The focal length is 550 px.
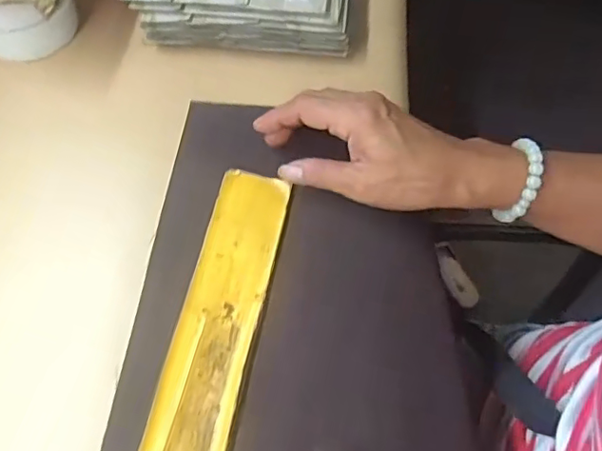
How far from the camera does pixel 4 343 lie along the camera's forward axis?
35.7cm

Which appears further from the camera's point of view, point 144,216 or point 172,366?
point 144,216

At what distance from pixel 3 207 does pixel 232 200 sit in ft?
0.542

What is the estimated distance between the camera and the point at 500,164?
1.081 ft

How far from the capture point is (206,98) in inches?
16.08

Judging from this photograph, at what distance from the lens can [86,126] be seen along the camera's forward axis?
15.93 inches

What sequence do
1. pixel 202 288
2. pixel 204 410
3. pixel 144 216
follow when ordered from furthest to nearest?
pixel 144 216 > pixel 202 288 > pixel 204 410

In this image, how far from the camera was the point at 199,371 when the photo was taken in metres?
0.317

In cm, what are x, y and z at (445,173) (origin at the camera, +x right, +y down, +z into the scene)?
(8.3, -3.1, 32.5)

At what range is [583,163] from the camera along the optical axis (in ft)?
1.108

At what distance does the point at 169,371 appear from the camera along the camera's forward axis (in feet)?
1.045

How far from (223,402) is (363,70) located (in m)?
0.267

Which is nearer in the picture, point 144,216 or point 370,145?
point 370,145

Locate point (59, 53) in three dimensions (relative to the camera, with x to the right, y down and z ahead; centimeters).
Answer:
(-19.5, -13.9, 42.5)

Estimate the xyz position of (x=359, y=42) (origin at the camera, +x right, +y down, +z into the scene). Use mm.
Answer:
(47, -147, 436)

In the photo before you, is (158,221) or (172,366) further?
(158,221)

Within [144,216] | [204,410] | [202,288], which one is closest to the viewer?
[204,410]

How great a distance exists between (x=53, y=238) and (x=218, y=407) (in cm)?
17.5

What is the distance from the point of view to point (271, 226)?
357 millimetres

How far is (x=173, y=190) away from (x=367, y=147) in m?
0.163

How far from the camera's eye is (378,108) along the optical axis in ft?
1.069

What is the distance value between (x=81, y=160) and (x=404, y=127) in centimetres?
23.4

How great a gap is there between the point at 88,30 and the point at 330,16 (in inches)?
7.83
